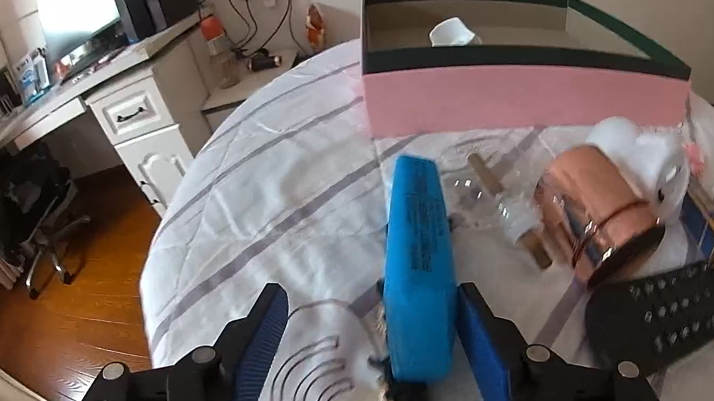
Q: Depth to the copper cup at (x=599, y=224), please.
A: About 10.2 centimeters.
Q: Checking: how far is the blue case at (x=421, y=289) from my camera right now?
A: Somewhere near 9.6 centimeters.
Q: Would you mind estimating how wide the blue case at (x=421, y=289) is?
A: About 2.3 centimeters, judging by the image.
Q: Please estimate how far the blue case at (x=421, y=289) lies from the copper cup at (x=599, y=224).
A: Around 7.4 centimeters.
